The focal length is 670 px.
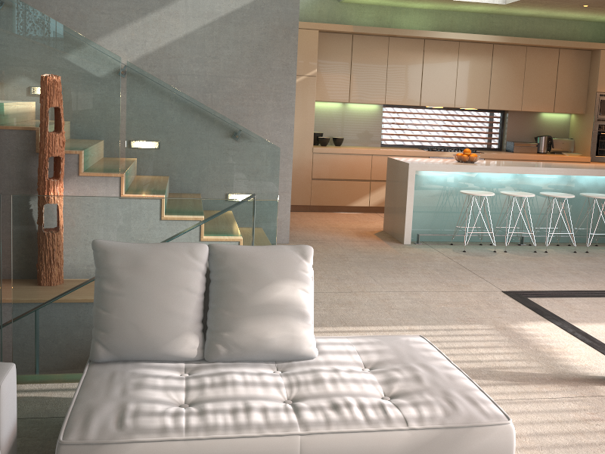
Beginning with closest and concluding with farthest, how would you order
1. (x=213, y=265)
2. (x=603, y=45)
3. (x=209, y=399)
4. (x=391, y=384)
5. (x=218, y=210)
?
(x=209, y=399) → (x=391, y=384) → (x=213, y=265) → (x=218, y=210) → (x=603, y=45)

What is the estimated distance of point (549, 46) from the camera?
31.3 ft

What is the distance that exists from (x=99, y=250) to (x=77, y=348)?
0.93 meters

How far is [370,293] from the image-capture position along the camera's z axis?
17.8 ft

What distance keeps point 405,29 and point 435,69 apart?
79 centimetres

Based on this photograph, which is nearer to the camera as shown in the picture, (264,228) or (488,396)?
(488,396)

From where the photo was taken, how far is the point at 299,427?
2.33 m

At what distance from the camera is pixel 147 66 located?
21.6ft

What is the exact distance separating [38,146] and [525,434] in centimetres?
404

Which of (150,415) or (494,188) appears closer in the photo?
(150,415)

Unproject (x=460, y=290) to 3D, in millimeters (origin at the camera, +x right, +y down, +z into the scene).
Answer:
(1332, 528, 5645)

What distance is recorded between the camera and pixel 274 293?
289cm

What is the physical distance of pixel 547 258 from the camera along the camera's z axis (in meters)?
7.02

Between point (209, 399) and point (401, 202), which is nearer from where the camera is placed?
point (209, 399)

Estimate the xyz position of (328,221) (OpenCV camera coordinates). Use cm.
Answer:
(34, -8, 862)

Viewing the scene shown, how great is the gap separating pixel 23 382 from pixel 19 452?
0.70 metres

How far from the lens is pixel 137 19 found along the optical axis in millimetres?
6482

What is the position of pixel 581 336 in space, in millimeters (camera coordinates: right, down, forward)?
(1914, 746, 4610)

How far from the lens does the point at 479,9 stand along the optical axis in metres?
9.38

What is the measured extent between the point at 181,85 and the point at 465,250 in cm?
347

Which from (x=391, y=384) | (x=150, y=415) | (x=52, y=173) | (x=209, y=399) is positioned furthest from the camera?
(x=52, y=173)

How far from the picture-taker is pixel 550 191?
7764 millimetres

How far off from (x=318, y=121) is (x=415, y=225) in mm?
2795
